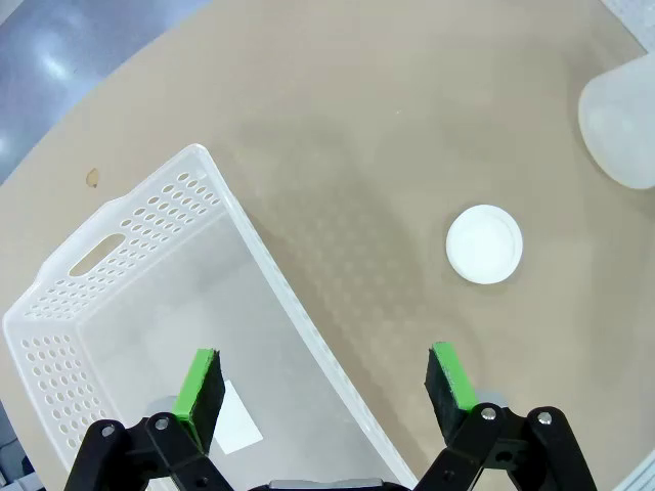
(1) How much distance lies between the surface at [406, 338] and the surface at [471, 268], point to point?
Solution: 6.4 centimeters.
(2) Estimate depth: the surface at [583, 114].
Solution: 24.6 centimeters.
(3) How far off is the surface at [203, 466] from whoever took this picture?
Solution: 7.7 centimeters.
